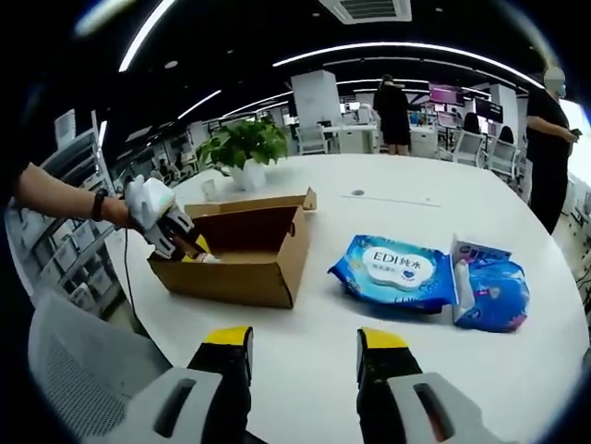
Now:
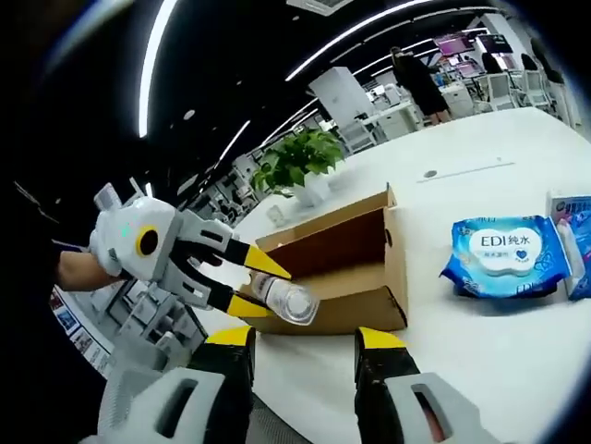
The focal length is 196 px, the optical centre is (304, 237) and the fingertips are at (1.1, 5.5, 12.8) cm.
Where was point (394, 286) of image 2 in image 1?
[286, 268]
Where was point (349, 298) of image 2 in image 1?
[243, 267]
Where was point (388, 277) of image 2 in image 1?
[280, 257]
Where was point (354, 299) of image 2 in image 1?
[246, 269]
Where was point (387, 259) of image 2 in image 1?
[284, 244]
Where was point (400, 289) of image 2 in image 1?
[291, 273]
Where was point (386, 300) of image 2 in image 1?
[275, 276]
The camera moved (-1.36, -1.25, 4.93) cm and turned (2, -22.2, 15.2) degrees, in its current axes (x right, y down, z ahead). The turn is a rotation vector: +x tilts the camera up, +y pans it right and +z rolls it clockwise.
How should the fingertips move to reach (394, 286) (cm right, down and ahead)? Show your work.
In image 1: (286, 268)
Lens distortion: too large to triangulate
Depth by eye ≈ 18.6 cm
Right of the camera ≈ 9.5 cm
Down from the camera ≈ 5.1 cm
Offset = (right, down, depth) − fingertips = (9.5, 5.1, 18.6) − (1.1, 5.5, 12.8) = (8.4, -0.4, 5.8) cm
Between the fingers? no
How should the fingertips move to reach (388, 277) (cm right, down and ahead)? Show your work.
In image 1: (280, 257)
Lens distortion: too large to triangulate
Depth by eye ≈ 17.8 cm
Right of the camera ≈ 8.3 cm
Down from the camera ≈ 3.9 cm
Offset = (right, down, depth) − fingertips = (8.3, 3.9, 17.8) − (1.1, 5.5, 12.8) = (7.2, -1.6, 5.0) cm
Between the fingers? no
